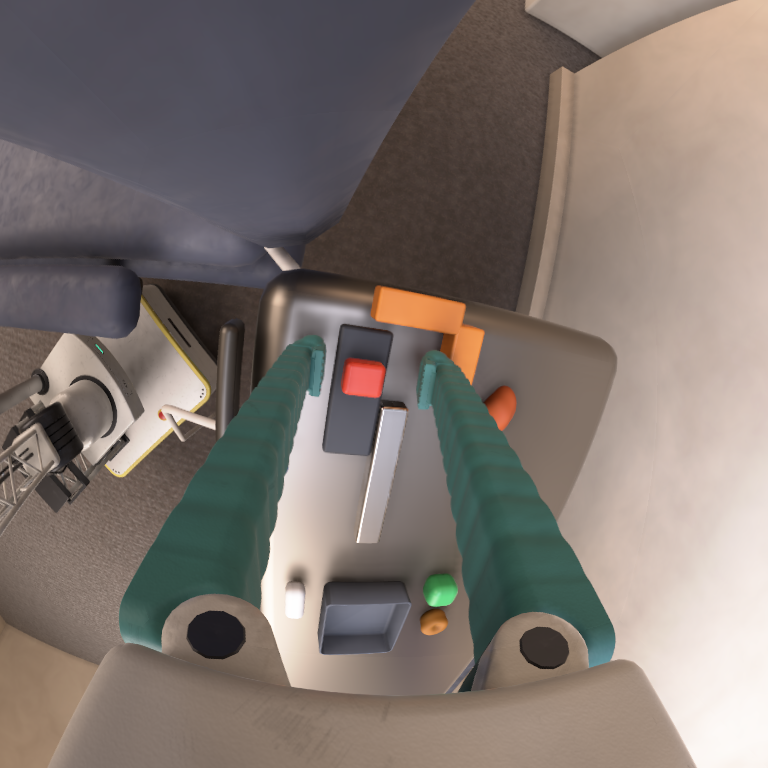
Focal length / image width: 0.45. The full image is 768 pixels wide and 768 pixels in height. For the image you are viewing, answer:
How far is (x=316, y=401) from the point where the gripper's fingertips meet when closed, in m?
0.079

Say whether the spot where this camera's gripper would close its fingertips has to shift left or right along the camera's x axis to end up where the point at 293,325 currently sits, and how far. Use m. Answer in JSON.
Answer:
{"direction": "left", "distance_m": 0.076}

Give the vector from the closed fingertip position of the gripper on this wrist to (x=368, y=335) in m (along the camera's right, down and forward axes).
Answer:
(-0.004, -0.032, 0.011)

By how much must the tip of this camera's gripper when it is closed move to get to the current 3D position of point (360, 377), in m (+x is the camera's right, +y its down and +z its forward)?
(-0.010, 0.006, -0.005)

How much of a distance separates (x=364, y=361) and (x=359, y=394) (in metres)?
0.029

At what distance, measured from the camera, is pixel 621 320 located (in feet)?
3.306

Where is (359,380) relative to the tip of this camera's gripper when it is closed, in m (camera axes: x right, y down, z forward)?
(-0.011, 0.009, -0.004)

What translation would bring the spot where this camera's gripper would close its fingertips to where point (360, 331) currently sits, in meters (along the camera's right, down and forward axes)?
(-0.011, -0.036, 0.008)

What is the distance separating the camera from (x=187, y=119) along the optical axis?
61 millimetres

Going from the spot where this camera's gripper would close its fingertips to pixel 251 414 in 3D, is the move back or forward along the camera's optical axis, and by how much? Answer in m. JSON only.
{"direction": "back", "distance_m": 0.169}

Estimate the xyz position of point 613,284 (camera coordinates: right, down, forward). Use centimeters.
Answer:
(83.8, -36.3, 104.5)

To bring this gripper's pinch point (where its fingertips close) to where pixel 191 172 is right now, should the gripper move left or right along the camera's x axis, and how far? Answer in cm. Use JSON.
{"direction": "left", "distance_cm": 6.2}

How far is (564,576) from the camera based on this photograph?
0.212ft

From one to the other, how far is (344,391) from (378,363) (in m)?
0.039

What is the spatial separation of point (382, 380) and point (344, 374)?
0.033 m

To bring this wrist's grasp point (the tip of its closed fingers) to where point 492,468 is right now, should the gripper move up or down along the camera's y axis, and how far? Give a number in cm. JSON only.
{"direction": "down", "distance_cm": 4.1}

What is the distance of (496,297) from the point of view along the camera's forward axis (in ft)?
4.972

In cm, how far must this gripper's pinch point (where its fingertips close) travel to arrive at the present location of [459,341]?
8.4

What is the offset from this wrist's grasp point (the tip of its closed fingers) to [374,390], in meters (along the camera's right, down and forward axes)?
(0.002, 0.017, 0.002)

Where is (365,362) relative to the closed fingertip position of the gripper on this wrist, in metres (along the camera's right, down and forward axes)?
(-0.006, -0.007, -0.001)
